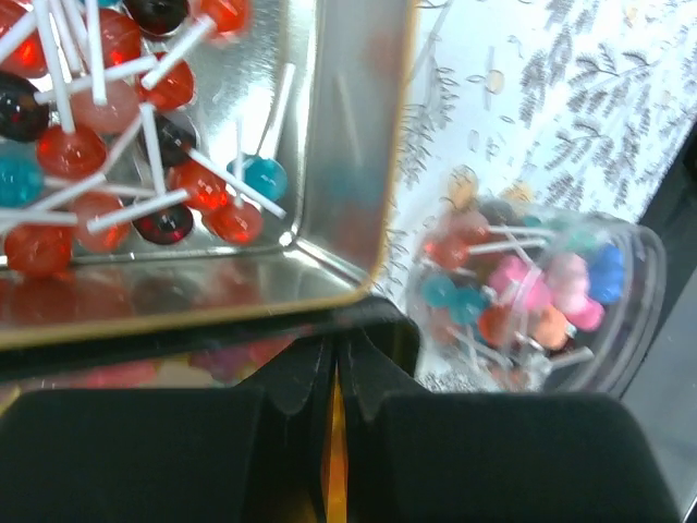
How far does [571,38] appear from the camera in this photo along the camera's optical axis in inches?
7.67

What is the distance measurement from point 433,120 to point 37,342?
0.483ft

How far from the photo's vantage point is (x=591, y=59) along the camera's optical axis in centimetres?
20.6

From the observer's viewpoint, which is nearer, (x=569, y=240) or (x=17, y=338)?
(x=17, y=338)

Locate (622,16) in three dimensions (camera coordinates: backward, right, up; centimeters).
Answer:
(-20.9, 14.0, 12.3)

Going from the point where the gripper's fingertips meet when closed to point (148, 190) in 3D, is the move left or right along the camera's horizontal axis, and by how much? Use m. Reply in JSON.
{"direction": "left", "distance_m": 0.047}

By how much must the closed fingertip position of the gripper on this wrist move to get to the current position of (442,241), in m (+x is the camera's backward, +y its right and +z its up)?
(-0.032, 0.045, 0.028)

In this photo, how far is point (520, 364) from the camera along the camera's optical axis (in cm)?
16.5

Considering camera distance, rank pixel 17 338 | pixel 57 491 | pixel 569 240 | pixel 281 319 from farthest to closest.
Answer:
pixel 569 240 → pixel 281 319 → pixel 17 338 → pixel 57 491

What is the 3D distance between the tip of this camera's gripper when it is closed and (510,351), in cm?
6.8

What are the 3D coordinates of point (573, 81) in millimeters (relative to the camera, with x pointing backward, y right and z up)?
(-204, 113, 89)

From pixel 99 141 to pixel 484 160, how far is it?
150mm

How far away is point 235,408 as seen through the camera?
3.2cm

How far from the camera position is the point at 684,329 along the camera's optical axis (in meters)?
0.378

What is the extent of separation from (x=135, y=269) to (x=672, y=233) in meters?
0.359

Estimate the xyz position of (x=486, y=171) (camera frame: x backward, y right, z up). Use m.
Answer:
(-0.191, 0.066, 0.042)

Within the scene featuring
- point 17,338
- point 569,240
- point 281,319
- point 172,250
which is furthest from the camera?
point 569,240

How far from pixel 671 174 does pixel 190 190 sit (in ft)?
1.033

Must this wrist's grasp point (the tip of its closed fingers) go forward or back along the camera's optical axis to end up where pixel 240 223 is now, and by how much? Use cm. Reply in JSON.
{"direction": "back", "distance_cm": 2.7}

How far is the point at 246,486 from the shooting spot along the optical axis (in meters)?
0.030

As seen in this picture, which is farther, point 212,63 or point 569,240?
point 569,240

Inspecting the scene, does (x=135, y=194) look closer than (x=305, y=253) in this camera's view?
Yes

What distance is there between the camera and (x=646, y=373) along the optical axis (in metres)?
0.359

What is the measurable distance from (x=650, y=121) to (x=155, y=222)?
0.923ft

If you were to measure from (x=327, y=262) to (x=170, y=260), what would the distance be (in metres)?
0.046

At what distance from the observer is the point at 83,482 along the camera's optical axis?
2.9 centimetres

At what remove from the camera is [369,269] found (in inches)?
4.72
